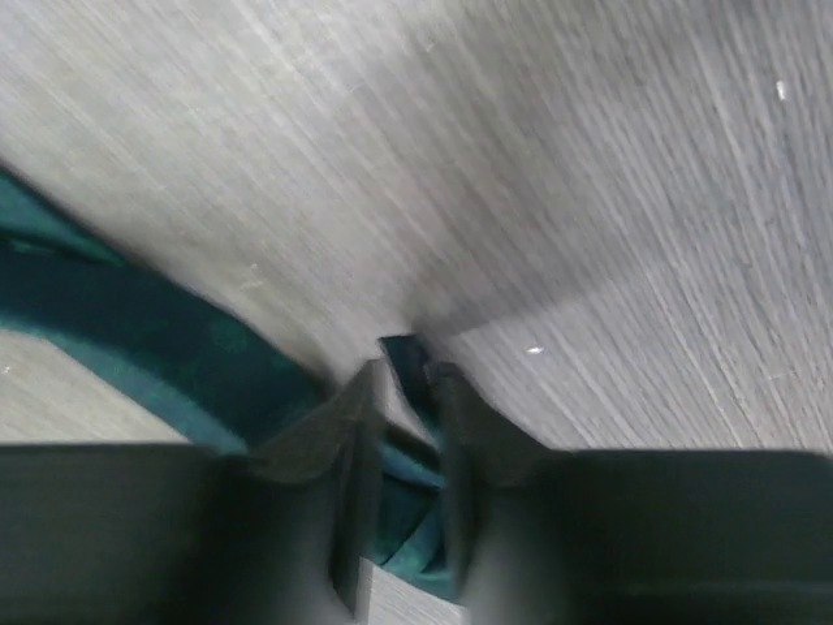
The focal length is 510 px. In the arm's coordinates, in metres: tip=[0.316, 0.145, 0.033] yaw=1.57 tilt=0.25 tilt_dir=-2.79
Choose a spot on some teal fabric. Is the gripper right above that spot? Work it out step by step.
Teal fabric: at (175, 352)
Spot straight below the gripper: (415, 333)
Offset right in the image ~ -0.071 m
Offset up in the image ~ 0.002 m
Image right, in the arm's axes = (cos(yaw), sin(yaw)) = (cos(1.57), sin(1.57)) = (0.001, 1.000)
Image up, in the arm's axes = (-sin(yaw), cos(yaw)) = (-1.000, 0.001)
Move = offset right * image right + offset up * image up = -0.071 * (0.001, 1.000) + 0.002 * (-1.000, 0.001) = (-0.002, -0.071) m
Target = tip + move = (0.316, 0.145) + (-0.002, -0.071) = (0.314, 0.074) m
Length of the move = sqrt((-0.002)**2 + (-0.071)**2) = 0.071 m
Lined up (within 0.02 m)? 0.071 >= 0.02, so no
